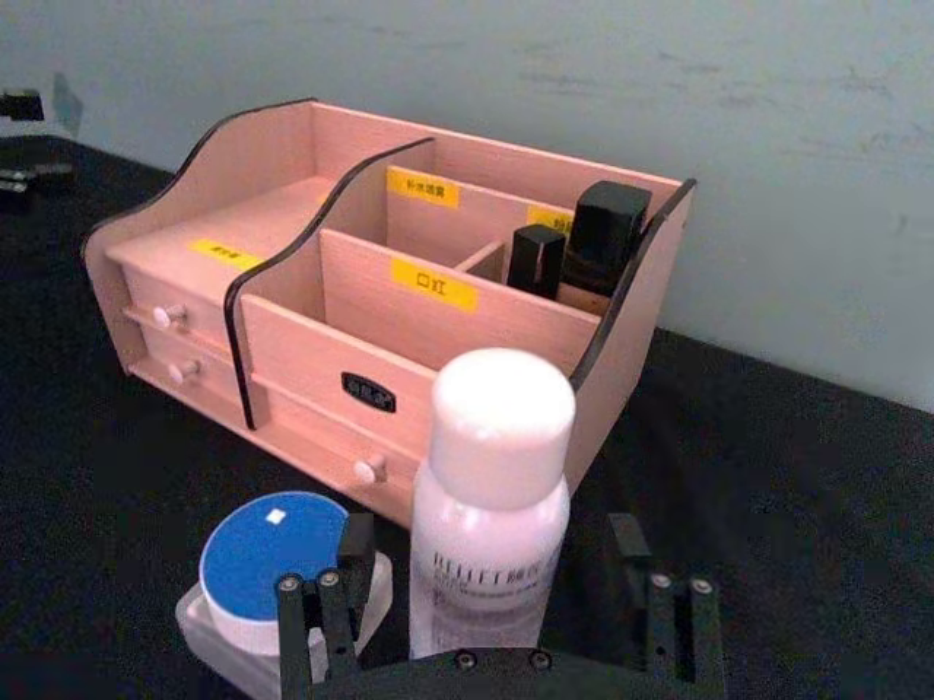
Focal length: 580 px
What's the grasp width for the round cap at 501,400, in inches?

~1.3 inches

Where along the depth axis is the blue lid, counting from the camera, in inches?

~8.1 inches

